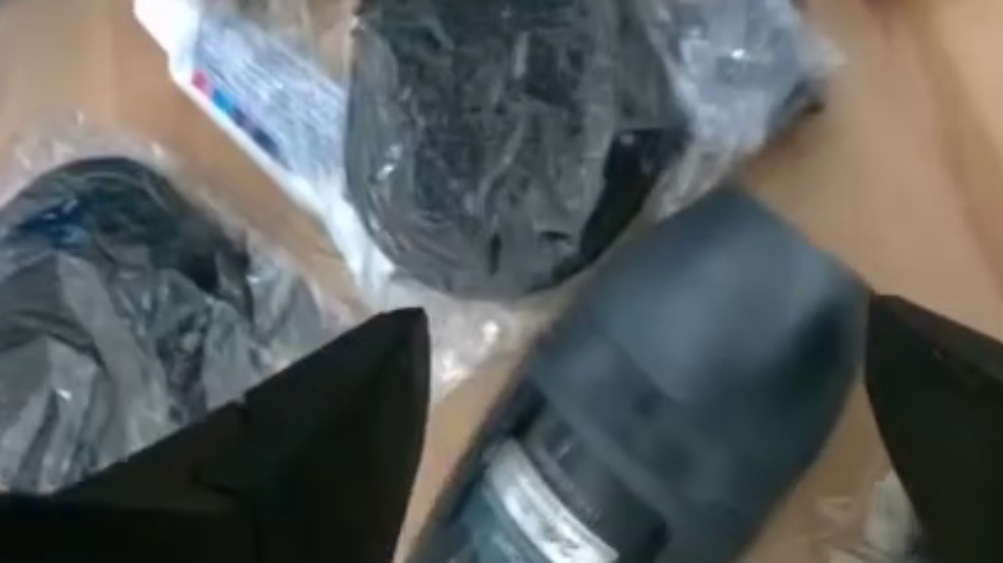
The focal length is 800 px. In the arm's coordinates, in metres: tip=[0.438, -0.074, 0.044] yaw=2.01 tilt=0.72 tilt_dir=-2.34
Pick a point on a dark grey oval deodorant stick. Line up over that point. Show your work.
Dark grey oval deodorant stick: pixel (655, 431)
Where the gripper would land: (668, 342)
Offset right in the image ≈ -0.003 m
Offset up in the image ≈ -0.013 m
Image right, in the arm's axes = (cos(yaw), sin(yaw)) = (cos(2.01), sin(2.01)) = (-0.425, 0.905)
Image up, in the arm's axes = (-sin(yaw), cos(yaw)) = (-0.905, -0.425)
Move = offset right × image right + offset up × image up = -0.003 × (-0.425, 0.905) + (-0.013) × (-0.905, -0.425) = (0.013, 0.003) m
Target = tip + move = (0.438, -0.074) + (0.013, 0.003) = (0.451, -0.071) m
Length of the move = √(0.013² + 0.003²) = 0.013 m
Lined up to begin with (within 0.02 m)? 0.013 < 0.02, so yes
